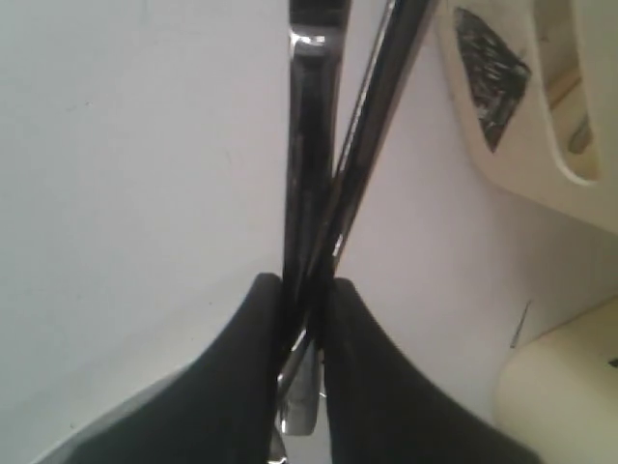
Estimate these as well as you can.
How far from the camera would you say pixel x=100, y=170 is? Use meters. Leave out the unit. 0.270
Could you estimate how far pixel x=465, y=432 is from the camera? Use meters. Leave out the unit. 0.066
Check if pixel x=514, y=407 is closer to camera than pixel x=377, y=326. nope
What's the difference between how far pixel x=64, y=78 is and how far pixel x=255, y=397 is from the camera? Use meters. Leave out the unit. 0.185
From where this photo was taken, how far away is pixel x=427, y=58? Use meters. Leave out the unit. 0.301
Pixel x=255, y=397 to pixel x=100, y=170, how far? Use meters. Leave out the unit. 0.227
